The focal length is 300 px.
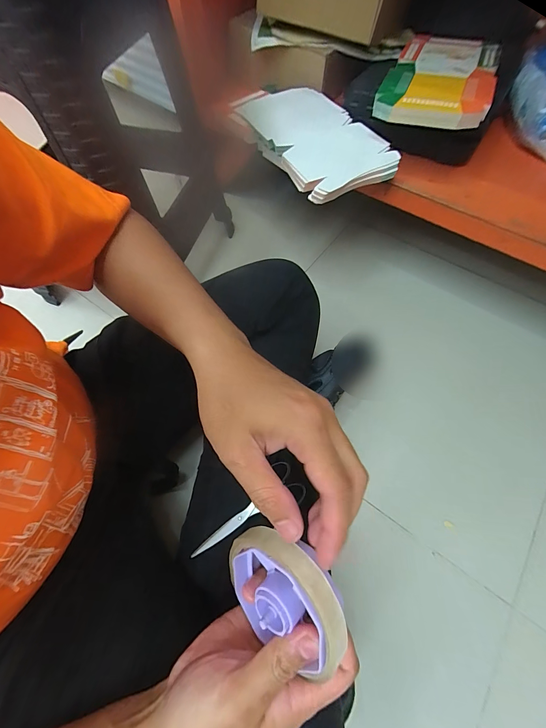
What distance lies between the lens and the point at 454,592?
1.455 ft

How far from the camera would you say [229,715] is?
0.16 meters

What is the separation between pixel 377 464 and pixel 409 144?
0.61 m

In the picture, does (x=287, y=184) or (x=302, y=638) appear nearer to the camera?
(x=302, y=638)

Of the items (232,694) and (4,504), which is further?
(4,504)

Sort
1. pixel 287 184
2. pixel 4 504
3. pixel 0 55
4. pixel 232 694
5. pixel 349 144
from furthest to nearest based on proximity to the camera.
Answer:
pixel 287 184 → pixel 349 144 → pixel 0 55 → pixel 4 504 → pixel 232 694

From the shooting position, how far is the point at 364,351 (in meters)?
0.49

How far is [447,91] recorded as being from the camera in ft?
1.71

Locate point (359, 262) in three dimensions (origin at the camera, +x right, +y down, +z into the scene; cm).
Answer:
(21.9, -25.5, 75.2)

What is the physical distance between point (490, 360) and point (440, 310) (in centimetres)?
14.6

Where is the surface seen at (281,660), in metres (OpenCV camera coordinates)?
(0.005, 0.172, 0.173)

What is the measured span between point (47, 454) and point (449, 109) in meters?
0.74

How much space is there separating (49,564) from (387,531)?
452mm

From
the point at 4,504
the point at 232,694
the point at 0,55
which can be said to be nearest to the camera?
the point at 232,694

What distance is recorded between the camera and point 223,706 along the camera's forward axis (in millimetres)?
165

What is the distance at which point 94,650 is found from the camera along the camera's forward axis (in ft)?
0.93

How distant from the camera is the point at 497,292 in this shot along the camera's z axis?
692mm

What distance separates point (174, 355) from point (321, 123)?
0.59m

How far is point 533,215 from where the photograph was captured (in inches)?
24.12

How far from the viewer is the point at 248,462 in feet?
0.57

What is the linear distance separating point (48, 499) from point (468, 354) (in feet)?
2.40

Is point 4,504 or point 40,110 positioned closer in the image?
point 4,504

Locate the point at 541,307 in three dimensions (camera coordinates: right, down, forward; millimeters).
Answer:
(600, -127, 668)
